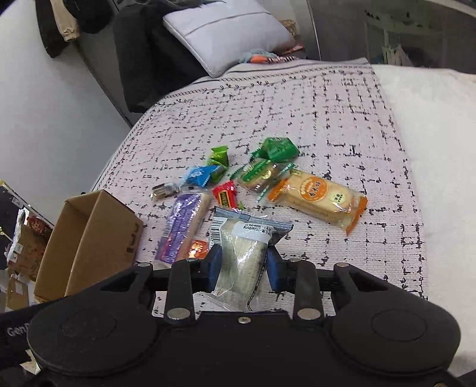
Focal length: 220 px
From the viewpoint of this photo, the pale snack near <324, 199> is 0.225 meters away.
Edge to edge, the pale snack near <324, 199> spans 0.043 meters.
